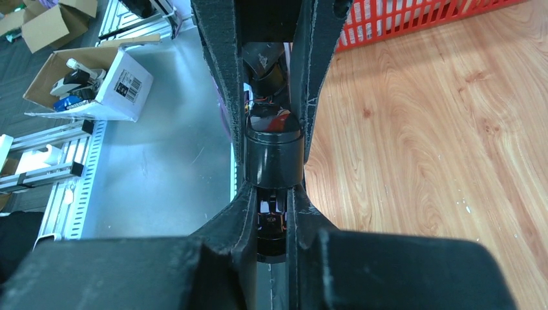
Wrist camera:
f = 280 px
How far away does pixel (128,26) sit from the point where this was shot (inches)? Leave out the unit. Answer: 32.0
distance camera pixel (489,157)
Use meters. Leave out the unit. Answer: 0.375
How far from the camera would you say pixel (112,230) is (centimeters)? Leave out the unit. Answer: 53.8
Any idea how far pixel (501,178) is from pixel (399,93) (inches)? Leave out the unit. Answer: 7.3
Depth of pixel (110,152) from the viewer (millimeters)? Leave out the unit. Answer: 626
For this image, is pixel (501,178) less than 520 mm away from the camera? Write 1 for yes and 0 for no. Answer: 1
